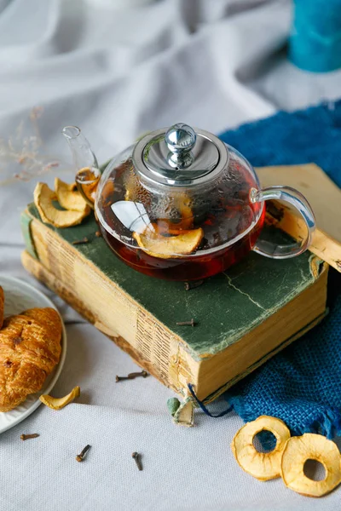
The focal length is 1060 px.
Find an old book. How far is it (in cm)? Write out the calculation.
Position in the image: (157, 307)
Edges: (26, 268), (303, 332)
Apparent span = sqrt((303 - 26)^2 + (332 - 268)^2) = 284 px
Actual span ≈ 20.9 cm
Distance from the camera = focal length * actual span / apparent span = 1060 * 20.9 / 284 = 78.0 cm
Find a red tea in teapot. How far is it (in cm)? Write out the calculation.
Position in the image: (180, 226)
Edges: (101, 228), (260, 230)
Apparent span = sqrt((260 - 101)^2 + (230 - 228)^2) = 159 px
Actual span ≈ 11.3 cm
Distance from the camera = focal length * actual span / apparent span = 1060 * 11.3 / 159 = 75.3 cm
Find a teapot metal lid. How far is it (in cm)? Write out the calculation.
Position in the image: (180, 156)
Edges: (132, 157), (228, 155)
Apparent span = sqrt((228 - 132)^2 + (157 - 155)^2) = 96 px
Actual span ≈ 6.8 cm
Distance from the camera = focal length * actual span / apparent span = 1060 * 6.8 / 96 = 75.1 cm
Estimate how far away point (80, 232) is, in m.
0.822
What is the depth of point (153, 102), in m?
1.059
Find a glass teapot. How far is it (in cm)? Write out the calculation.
Position in the image: (181, 203)
Edges: (77, 176), (310, 238)
Apparent span = sqrt((310 - 77)^2 + (238 - 176)^2) = 241 px
Actual span ≈ 17.3 cm
Distance from the camera = focal length * actual span / apparent span = 1060 * 17.3 / 241 = 76.1 cm
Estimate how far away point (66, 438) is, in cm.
76.8
